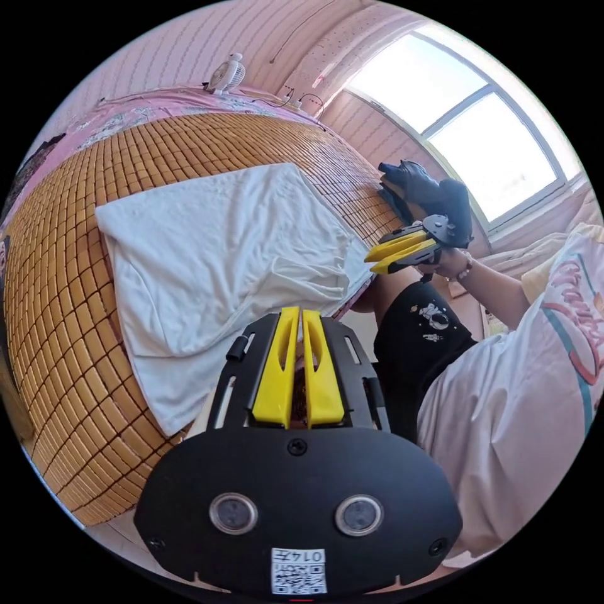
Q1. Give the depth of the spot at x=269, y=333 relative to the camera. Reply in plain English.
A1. Close to 9.6cm.

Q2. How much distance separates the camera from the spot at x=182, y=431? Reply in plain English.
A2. 14.0cm or so.

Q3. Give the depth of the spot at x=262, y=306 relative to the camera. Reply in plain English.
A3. 23.3cm, roughly.

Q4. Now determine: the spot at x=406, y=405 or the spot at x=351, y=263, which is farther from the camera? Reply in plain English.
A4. The more distant is the spot at x=351, y=263.

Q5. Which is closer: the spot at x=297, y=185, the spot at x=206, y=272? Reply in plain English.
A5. Pretty sure it's the spot at x=206, y=272.

